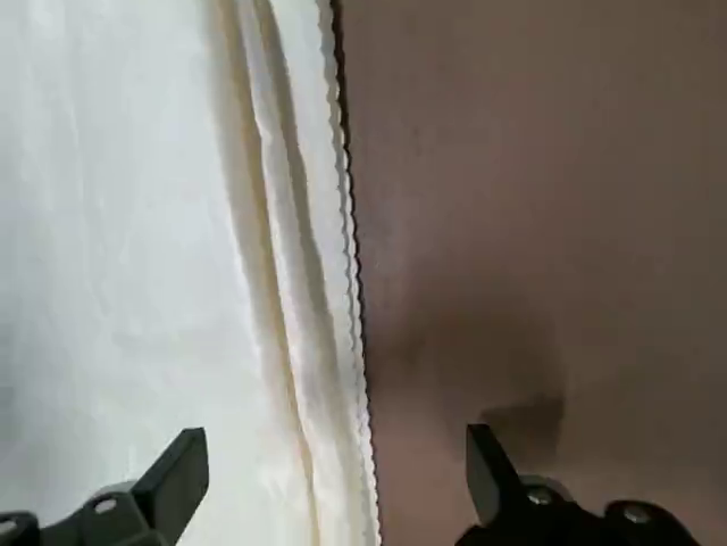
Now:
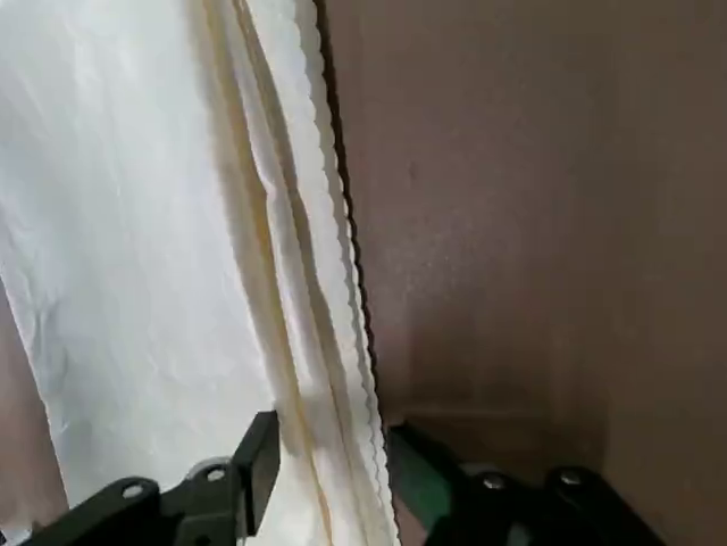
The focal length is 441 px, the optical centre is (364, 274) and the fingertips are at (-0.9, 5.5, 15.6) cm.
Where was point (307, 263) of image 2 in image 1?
[301, 214]
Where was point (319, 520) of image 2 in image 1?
[299, 466]
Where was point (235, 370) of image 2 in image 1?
[211, 320]
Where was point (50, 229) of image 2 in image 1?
out of view
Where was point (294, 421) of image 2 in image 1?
[278, 373]
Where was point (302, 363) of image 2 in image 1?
[291, 314]
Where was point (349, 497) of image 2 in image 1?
[334, 451]
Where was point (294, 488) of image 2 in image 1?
[274, 437]
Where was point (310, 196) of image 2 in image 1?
[312, 147]
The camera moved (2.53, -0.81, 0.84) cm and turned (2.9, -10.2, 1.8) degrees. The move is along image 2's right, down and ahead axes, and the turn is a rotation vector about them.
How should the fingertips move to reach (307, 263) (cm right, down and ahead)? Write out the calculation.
In image 1: (301, 214)
Lens distortion: small
Corrected for the turn = (301, 214) rotated by (-2.9, 10.2, -1.8) degrees = (379, 238)
Shift in x = 379 − 307 = 72 px
Pixels from centre = 379 − 364 = 15 px
Depth = (focal length × move right − pixels from centre × move ahead) / shift = (441 × 2.53 − 15 × 0.84) / 72 = (1115.73 − 12.6) / 72 = 1103.13 / 72 = 15.3 cm
Right of the camera = (x − centre x) × depth / focal length = (307 − 364) × 15.3 / 441 = -2.0 cm
Down from the camera = (y − centre y) × depth / focal length = (263 − 274) × 15.3 / 441 = -0.4 cm
From the fingertips = (right, down, depth) − fingertips = (-2.0, -0.4, 15.3) − (-0.9, 5.5, 15.6) = (-1.1, -5.9, -0.3) cm
Between the fingers? no
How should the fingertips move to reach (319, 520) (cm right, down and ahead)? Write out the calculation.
In image 1: (299, 466)
Lens distortion: small
Corrected for the turn = (299, 466) rotated by (-2.9, 10.2, -1.8) degrees = (384, 492)
Shift in x = 384 − 319 = 65 px
Pixels from centre = 384 − 364 = 20 px
Depth = (focal length × move right − pixels from centre × move ahead) / shift = (441 × 2.53 − 20 × 0.84) / 65 = (1115.73 − 16.8) / 65 = 1098.93 / 65 = 16.9 cm
Right of the camera = (x − centre x) × depth / focal length = (319 − 364) × 16.9 / 441 = -1.7 cm
Down from the camera = (y − centre y) × depth / focal length = (520 − 274) × 16.9 / 441 = 9.4 cm
From the fingertips = (right, down, depth) − fingertips = (-1.7, 9.4, 16.9) − (-0.9, 5.5, 15.6) = (-0.8, 3.9, 1.3) cm
Between the fingers? no
